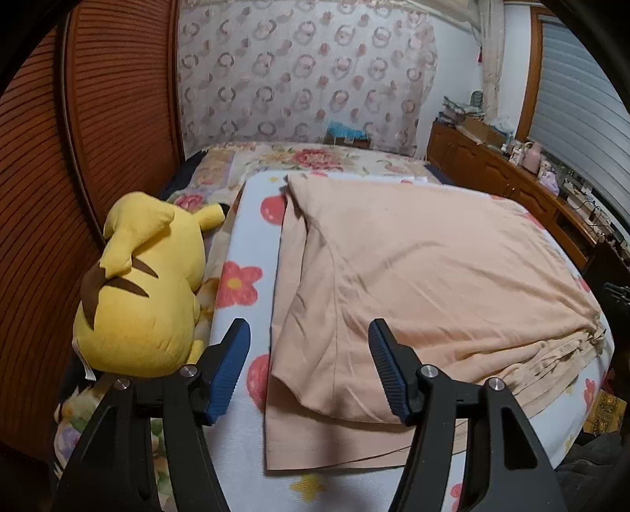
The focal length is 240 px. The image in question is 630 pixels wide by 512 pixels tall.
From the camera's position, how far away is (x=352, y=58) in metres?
1.441

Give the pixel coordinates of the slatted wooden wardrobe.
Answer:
[99, 118]

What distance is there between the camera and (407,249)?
0.256 metres

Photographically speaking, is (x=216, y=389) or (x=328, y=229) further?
(x=328, y=229)

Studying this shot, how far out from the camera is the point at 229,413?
0.429 feet

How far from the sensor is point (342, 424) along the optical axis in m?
0.128

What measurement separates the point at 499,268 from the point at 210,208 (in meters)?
0.623

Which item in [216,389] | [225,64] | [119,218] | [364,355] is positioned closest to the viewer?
[216,389]

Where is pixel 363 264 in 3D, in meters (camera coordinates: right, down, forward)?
(0.054, 0.000, 0.232)

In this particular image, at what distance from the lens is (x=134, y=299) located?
29.0 centimetres

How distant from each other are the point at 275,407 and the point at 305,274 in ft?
0.364

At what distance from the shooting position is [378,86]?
160.8cm

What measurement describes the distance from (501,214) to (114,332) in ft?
2.252

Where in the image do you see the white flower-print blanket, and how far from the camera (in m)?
(244,252), 0.240 m

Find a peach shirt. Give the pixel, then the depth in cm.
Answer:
(425,276), 22.9 cm

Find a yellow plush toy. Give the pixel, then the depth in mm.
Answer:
(146,284), 328 mm

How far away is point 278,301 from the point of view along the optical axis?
0.648 ft

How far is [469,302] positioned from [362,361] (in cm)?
13.9

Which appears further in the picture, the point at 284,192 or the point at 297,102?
the point at 297,102

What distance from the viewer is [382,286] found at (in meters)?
0.214

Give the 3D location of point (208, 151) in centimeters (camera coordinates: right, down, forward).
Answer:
(-53.7, -60.9, 113.2)
